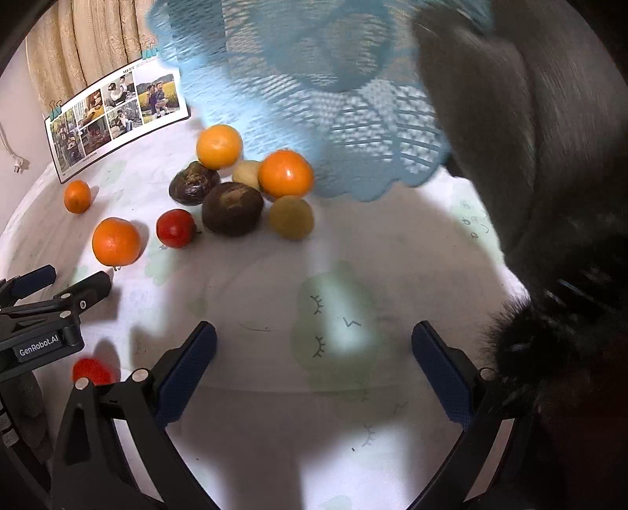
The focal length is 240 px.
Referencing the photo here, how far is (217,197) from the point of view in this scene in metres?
0.140

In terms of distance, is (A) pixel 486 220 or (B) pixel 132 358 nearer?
(B) pixel 132 358

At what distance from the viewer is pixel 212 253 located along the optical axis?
14.2cm

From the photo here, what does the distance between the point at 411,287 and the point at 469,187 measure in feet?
0.447

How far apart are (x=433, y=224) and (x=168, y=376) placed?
174mm

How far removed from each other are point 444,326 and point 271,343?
91 mm

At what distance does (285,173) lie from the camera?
142mm

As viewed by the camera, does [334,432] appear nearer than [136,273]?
Yes

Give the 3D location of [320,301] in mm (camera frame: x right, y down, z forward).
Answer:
(4, 23, 123)

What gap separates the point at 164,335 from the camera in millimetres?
111

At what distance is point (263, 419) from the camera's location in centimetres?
8.8

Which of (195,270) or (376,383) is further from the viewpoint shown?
(195,270)

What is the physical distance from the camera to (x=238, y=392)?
0.096 metres

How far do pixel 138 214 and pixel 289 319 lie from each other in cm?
16.5

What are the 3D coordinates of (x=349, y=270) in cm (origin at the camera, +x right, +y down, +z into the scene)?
(2.1, 0.8, 13.3)

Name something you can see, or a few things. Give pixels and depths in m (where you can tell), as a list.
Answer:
- dark sleeve [550, 157]
- blue mesh basket [334, 98]
- small orange [285, 173]: 0.143 m
- yellow-orange fruit [219, 146]: 0.150 m

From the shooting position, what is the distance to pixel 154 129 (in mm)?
293

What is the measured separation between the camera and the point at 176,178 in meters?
0.159
